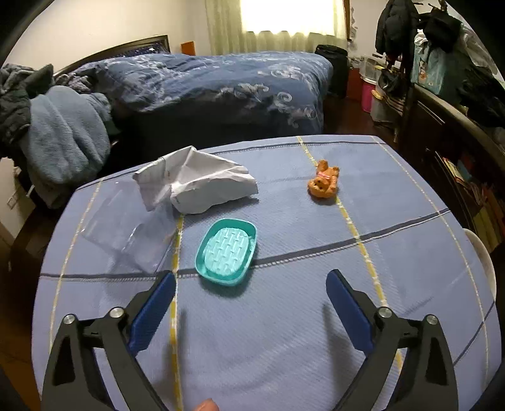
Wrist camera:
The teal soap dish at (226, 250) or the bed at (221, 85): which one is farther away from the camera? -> bed
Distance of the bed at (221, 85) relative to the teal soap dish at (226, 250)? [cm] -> 41.0
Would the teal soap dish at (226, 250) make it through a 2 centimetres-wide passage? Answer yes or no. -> no
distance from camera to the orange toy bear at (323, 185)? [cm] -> 17.7
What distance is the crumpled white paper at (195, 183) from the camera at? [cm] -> 16.6
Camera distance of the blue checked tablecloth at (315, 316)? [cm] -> 11.6
